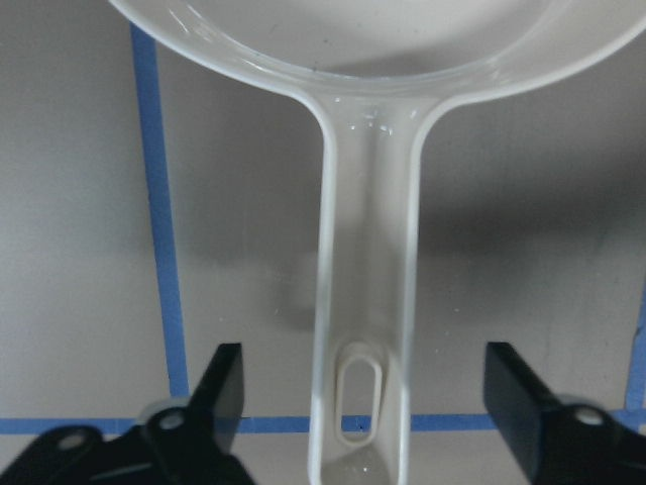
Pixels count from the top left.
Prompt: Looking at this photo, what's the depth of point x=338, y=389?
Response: approximately 20.1 cm

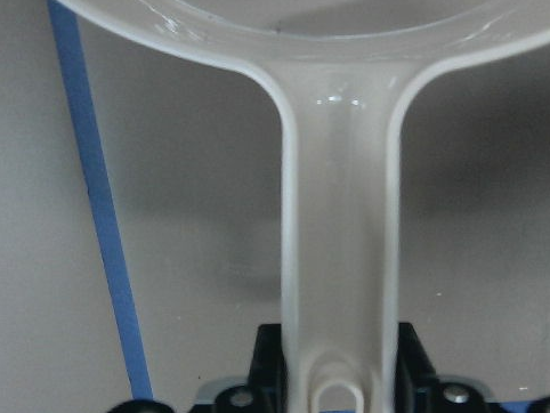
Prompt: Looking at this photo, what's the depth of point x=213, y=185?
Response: approximately 22.1 cm

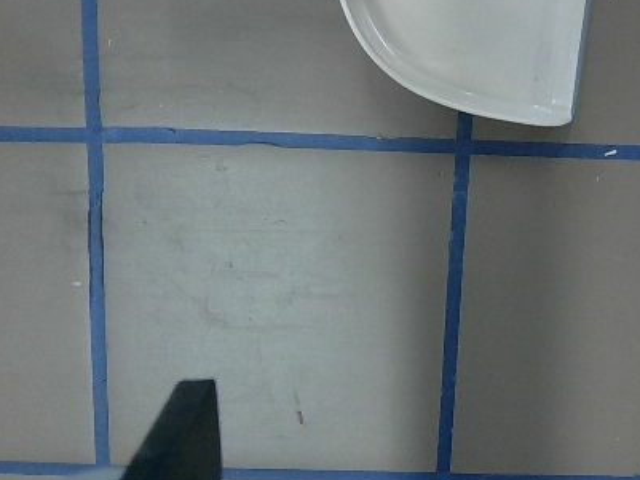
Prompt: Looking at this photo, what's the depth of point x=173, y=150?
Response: approximately 48.8 cm

